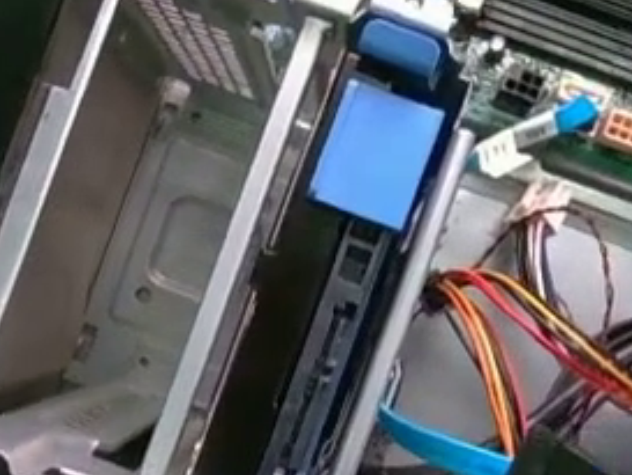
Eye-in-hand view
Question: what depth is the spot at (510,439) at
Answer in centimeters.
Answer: 26.5 cm.

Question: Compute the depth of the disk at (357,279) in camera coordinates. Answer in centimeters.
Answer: 19.7 cm.

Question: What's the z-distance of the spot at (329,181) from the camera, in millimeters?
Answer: 191 mm.

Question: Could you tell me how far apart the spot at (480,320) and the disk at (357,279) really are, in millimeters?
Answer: 107 mm.

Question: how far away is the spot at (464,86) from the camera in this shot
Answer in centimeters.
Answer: 20.2 cm.

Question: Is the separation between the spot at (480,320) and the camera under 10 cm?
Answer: No.

